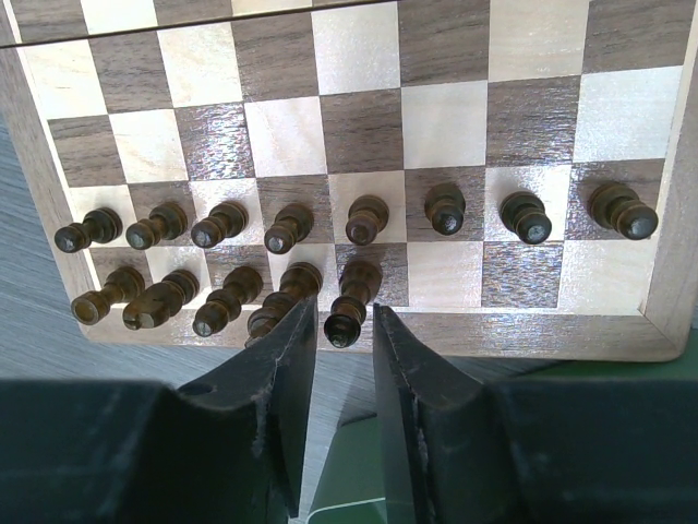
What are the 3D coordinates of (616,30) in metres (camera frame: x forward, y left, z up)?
(0.137, -0.086, 0.075)

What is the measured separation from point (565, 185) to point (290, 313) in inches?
4.36

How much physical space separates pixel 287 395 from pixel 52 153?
0.175 meters

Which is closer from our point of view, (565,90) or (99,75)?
(565,90)

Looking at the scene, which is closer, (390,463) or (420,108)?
(390,463)

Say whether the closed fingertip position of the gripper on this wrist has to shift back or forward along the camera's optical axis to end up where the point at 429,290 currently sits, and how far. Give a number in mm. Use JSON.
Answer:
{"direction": "forward", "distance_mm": 34}

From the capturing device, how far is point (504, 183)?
0.161 meters

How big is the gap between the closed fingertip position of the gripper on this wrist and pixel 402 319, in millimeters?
49

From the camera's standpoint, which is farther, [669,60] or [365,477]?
[365,477]

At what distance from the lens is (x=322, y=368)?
0.238 meters

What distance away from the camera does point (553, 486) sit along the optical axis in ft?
0.097

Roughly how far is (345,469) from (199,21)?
207 mm

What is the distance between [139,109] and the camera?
0.571ft

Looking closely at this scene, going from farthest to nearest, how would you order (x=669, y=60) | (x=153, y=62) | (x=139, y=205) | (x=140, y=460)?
1. (x=139, y=205)
2. (x=153, y=62)
3. (x=669, y=60)
4. (x=140, y=460)

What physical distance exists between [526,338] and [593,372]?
0.115ft

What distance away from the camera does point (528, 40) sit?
0.142m

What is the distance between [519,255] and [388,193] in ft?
0.190

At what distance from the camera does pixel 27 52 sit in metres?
0.173

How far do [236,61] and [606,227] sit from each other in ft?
0.492

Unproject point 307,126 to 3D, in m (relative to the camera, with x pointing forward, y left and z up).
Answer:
(0.165, 0.017, 0.052)

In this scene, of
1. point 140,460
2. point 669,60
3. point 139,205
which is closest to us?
point 140,460

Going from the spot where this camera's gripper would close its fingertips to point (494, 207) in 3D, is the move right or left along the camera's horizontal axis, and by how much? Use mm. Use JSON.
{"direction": "right", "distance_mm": 58}

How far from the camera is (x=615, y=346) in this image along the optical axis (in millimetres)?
178

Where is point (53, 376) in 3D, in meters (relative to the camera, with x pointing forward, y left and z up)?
(0.277, 0.194, -0.075)

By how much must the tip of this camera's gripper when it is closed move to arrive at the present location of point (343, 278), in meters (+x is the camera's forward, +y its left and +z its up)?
(0.028, 0.000, 0.011)

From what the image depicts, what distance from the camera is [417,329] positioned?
19.1cm

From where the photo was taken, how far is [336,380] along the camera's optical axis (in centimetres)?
23.9
